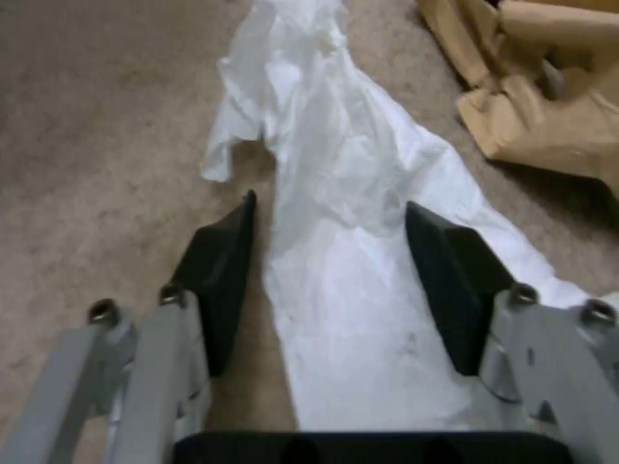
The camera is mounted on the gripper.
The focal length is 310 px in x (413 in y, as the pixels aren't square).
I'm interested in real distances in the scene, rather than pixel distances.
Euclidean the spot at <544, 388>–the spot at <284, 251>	88 mm
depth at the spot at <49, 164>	138 mm
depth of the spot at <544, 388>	66 mm
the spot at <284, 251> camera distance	127 mm
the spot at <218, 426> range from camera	105 mm
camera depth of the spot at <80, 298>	114 mm
